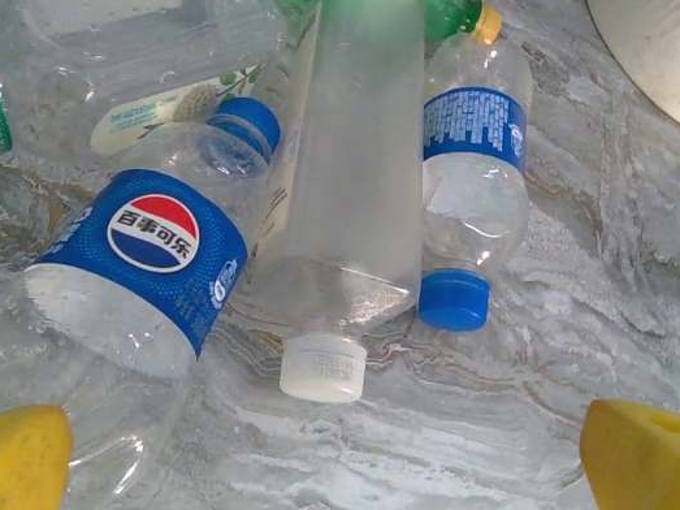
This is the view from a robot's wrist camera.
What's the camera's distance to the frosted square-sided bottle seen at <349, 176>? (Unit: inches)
7.7 inches

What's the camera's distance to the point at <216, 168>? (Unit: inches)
6.9 inches

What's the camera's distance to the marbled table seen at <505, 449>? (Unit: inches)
9.8 inches

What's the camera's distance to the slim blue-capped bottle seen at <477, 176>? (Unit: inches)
9.1 inches

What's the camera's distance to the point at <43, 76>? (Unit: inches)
6.1 inches

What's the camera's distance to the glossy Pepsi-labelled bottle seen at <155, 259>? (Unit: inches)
5.6 inches

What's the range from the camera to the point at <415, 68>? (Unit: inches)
9.3 inches

